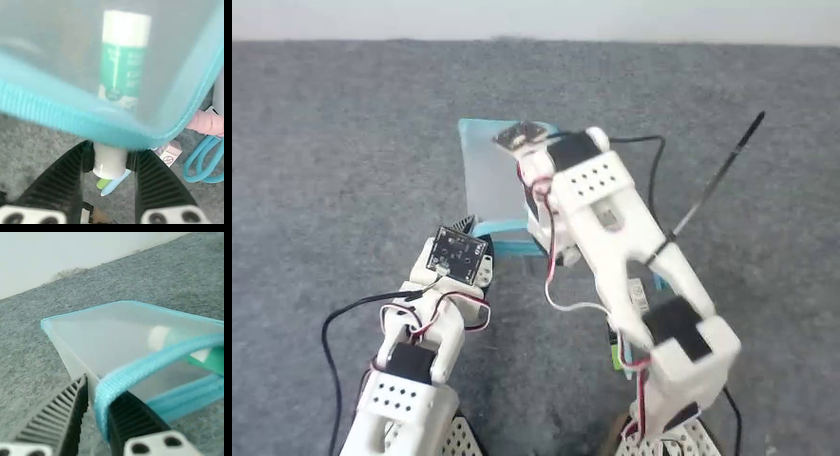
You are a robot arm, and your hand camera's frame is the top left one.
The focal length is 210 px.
Judging from the image, how far is the spot at pixel (216, 89) from the glue stick @ (108, 165)? A rough figure will do. Tell me briefly. Roughly 5 inches in a straight line.
I want to know how far the spot at pixel (216, 89) is from the camera. A rough figure will do. Tell me briefly. It's roughly 7 inches from the lens.
How far is the spot at pixel (120, 184) beyond the glue stick @ (108, 165) as seen from the camera? A rough figure will do. Tell me briefly. Approximately 5 inches.
